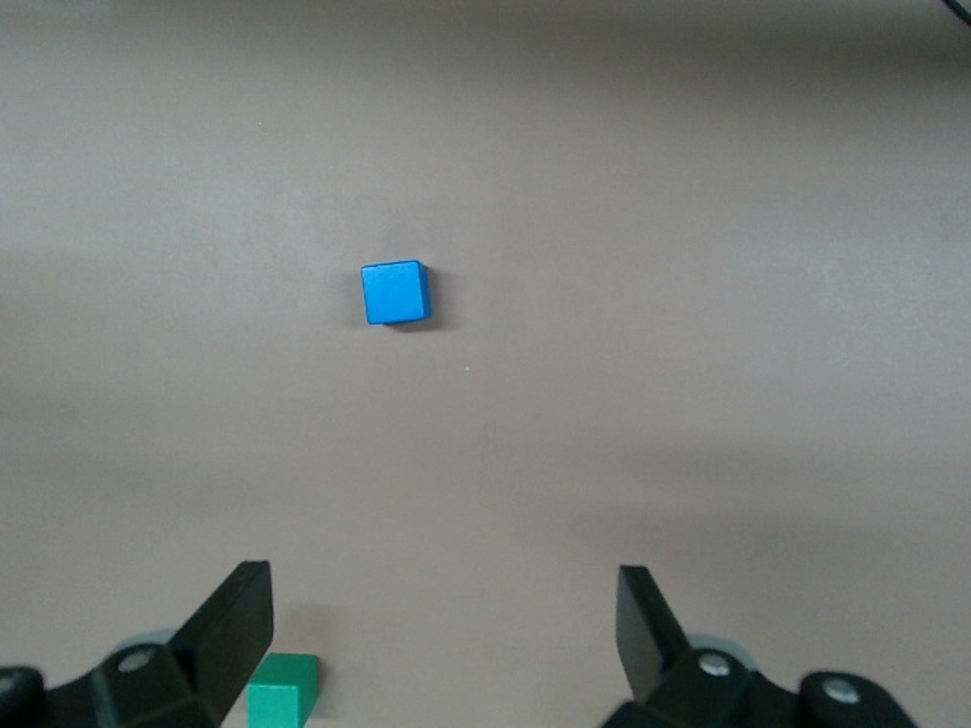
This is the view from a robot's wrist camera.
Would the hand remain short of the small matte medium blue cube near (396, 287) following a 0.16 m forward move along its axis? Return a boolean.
True

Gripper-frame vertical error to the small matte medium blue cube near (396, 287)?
Up 0.087 m

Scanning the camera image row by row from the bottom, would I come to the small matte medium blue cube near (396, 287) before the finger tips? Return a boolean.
False

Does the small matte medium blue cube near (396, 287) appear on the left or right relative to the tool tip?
Left

